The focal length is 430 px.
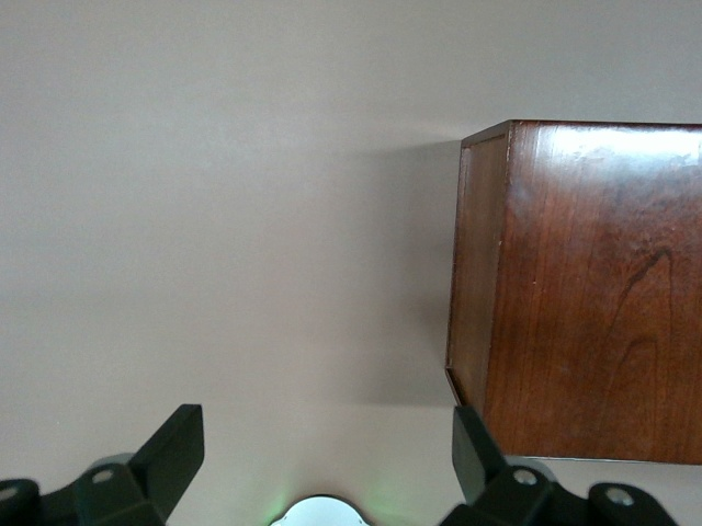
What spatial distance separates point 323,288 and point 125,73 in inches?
16.02

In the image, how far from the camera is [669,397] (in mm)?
430

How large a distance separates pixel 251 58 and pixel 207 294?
13.46 inches

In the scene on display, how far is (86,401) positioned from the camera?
2.246ft

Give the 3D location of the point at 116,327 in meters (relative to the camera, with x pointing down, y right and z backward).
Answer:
(0.093, -0.370, -0.657)

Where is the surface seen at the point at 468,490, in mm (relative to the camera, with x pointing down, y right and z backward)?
(69, 35, -130)

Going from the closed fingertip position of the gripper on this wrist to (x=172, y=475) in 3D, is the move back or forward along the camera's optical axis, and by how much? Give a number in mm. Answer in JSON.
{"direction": "back", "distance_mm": 37}

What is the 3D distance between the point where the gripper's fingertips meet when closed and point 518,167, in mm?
318

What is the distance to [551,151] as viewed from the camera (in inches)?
15.19

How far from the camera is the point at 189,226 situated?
24.53 inches

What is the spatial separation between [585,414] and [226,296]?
0.491 meters

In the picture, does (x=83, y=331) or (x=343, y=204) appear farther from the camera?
(x=83, y=331)

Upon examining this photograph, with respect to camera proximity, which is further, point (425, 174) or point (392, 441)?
point (392, 441)

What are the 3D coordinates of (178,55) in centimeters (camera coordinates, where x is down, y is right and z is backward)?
(-29.1, -24.1, -57.6)

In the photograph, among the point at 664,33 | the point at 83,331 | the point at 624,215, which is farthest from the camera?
the point at 83,331

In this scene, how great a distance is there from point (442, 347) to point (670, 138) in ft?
1.276

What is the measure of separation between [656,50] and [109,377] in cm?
92.4

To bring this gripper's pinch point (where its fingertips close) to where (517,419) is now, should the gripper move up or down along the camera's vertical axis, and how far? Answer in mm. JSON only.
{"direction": "down", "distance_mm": 96}

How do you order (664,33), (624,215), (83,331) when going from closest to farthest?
(624,215) < (664,33) < (83,331)

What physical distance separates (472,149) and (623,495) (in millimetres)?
499

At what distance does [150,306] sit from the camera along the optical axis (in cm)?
64.9

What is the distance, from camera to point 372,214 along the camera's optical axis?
61.1 centimetres

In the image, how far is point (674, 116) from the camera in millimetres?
573

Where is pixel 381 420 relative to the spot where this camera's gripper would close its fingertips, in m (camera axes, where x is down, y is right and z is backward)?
(0.181, 0.053, -0.511)

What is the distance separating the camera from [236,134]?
0.595 metres

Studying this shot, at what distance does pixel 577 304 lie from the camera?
1.358 feet
